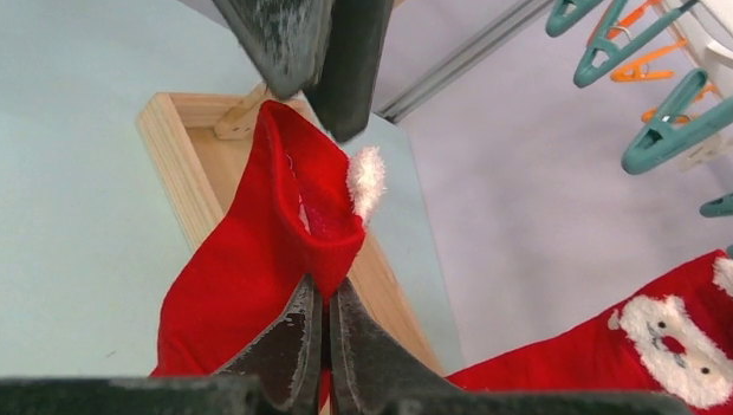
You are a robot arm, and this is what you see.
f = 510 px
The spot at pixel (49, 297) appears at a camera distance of 38.6 centimetres.
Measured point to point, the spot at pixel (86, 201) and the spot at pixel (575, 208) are 61.5 centimetres apart.
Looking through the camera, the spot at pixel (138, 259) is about 46.0 centimetres away.
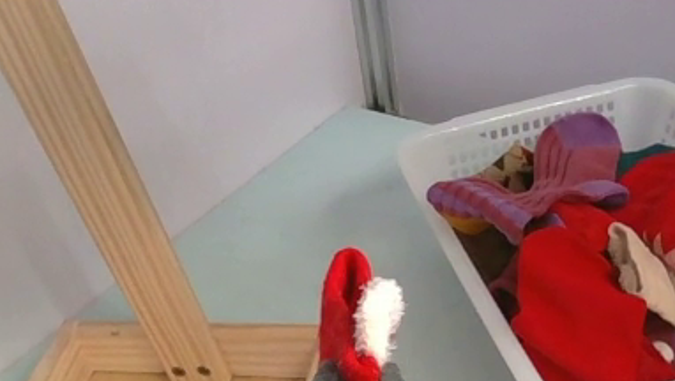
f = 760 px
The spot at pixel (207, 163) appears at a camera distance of 80.8 centimetres.
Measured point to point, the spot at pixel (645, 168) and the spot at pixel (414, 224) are 22.6 centimetres apart.
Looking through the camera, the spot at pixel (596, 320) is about 44.1 centimetres away.
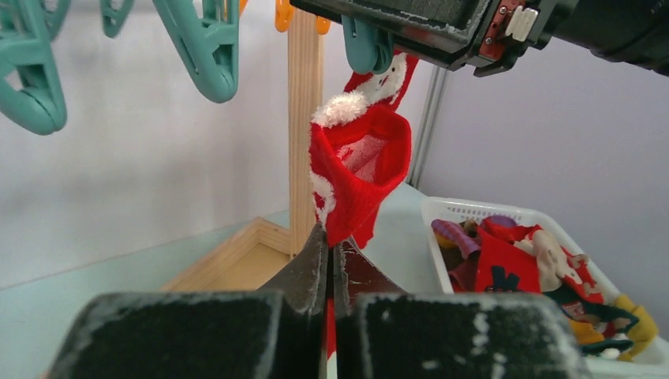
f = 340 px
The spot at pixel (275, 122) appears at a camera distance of 64.2 centimetres.
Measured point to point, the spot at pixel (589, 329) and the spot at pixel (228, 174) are 59.6 centimetres apart.
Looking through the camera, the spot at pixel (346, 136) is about 13.9 centimetres away.
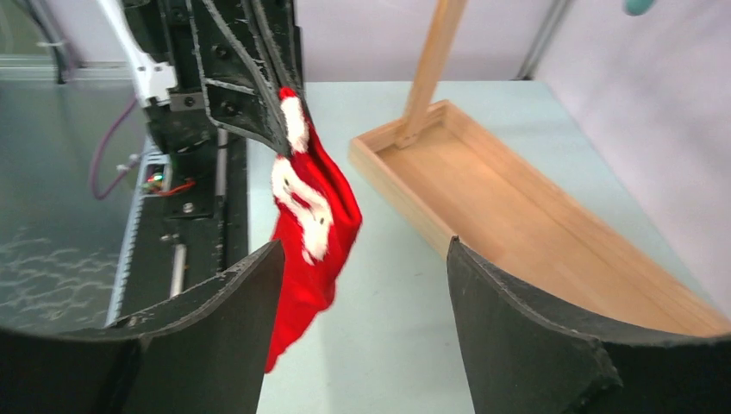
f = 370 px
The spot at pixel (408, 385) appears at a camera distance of 45.0 centimetres.
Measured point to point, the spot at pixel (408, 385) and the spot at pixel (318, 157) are 38.9 centimetres apart.
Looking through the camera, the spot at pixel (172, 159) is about 54.7 centimetres away.
